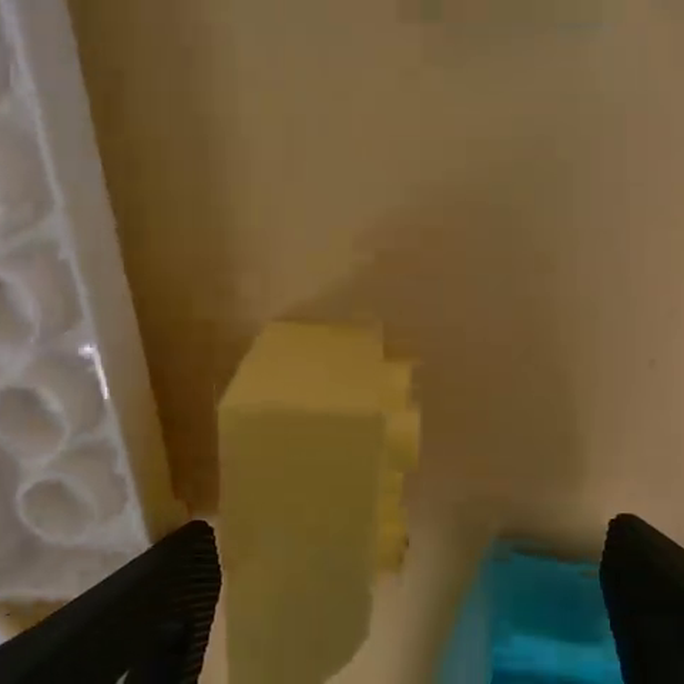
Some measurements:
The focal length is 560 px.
What's the range from the camera to the white block seen at (61, 327), in cm?
Answer: About 8.2 cm from the camera.
which way in the cam pic up or down so the jaws face the yellow block seen at (301, 499)
Answer: Up.
Need the left-right offset of the yellow block seen at (301, 499) wrt the fingertips. (Unit: cm)
Answer: 1.4 cm to the left to line up with the yellow block seen at (301, 499).
how should u move the fingers to reach the teal block seen at (549, 622) (side, height, depth)
(Unit: cm)
Answer: The fingertips need to go 2.5 cm to the right, 1.5 cm down and 0.2 cm back.
To aim at the white block seen at (61, 327), must I shift up or down in what my camera sees?
Answer: The answer is up.
How far is the white block seen at (61, 327) laterally from where the fingertips are, in cm?
Answer: About 5.2 cm to the left.
